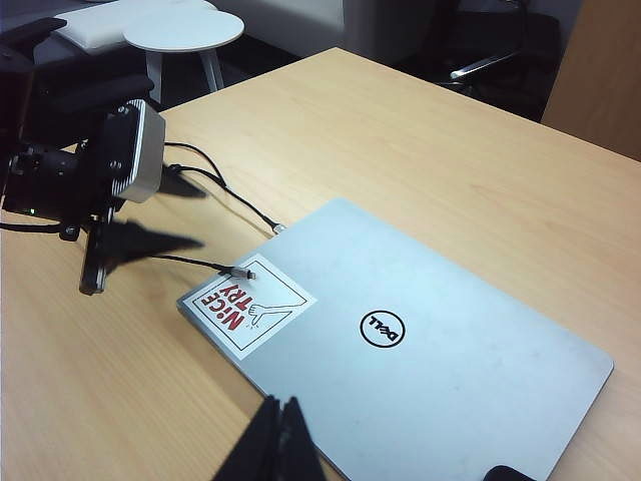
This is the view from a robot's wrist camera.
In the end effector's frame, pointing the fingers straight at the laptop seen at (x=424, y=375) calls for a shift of 9 cm right and 21 cm down.
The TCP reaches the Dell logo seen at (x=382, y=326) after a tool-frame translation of 5 cm right, 20 cm down and 25 cm forward.
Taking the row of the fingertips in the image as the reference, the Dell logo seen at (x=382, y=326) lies above it.
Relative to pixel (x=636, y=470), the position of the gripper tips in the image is higher.
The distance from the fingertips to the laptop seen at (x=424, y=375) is 30 cm.
